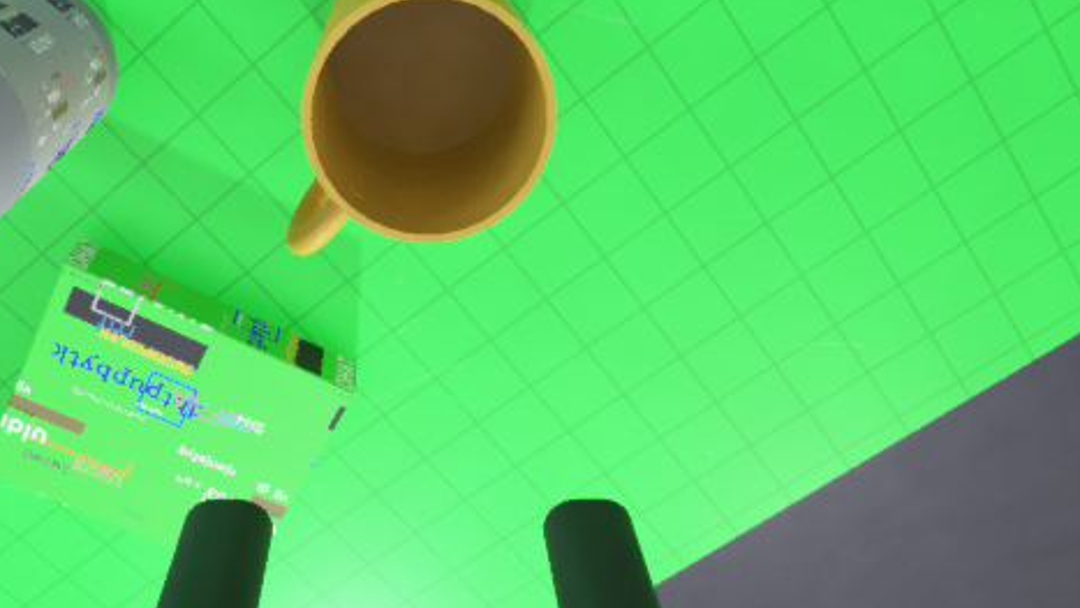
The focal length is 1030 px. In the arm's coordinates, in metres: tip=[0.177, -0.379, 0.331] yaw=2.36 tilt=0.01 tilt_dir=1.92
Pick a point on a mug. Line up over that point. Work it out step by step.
Mug: pixel (422, 107)
Spot straight below the gripper: (398, 87)
Offset right in the picture: about 0.010 m
Offset up in the picture: about -0.009 m
Picture right, in the arm's axes = (cos(yaw), sin(yaw)) = (cos(2.36), sin(2.36)) = (-0.710, 0.704)
Picture up, in the arm's axes = (-sin(yaw), cos(yaw)) = (-0.704, -0.710)
Move = offset right * picture right + offset up * picture up = 0.010 * (-0.710, 0.704) + (-0.009) * (-0.704, -0.710) = (-0.001, 0.013) m
Goal = tip + move = (0.177, -0.379) + (-0.001, 0.013) = (0.176, -0.366) m
Distance to move = sqrt((-0.001)^2 + 0.013^2) = 0.013 m
Already lined up (within 0.02 m)? 0.013 < 0.02, so yes
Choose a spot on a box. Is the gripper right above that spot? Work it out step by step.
Box: pixel (163, 401)
Spot straight below the gripper: (398, 87)
Offset right in the picture: about -0.109 m
Offset up in the picture: about -0.135 m
Picture right, in the arm's axes = (cos(yaw), sin(yaw)) = (cos(2.36), sin(2.36)) = (-0.710, 0.704)
Picture up, in the arm's axes = (-sin(yaw), cos(yaw)) = (-0.704, -0.710)
Move = offset right * picture right + offset up * picture up = -0.109 * (-0.710, 0.704) + (-0.135) * (-0.704, -0.710) = (0.172, 0.019) m
Goal = tip + move = (0.177, -0.379) + (0.172, 0.019) = (0.349, -0.360) m
Distance to move = sqrt(0.172^2 + 0.019^2) = 0.173 m
Lined up (within 0.02 m)? 0.173 >= 0.02, so no
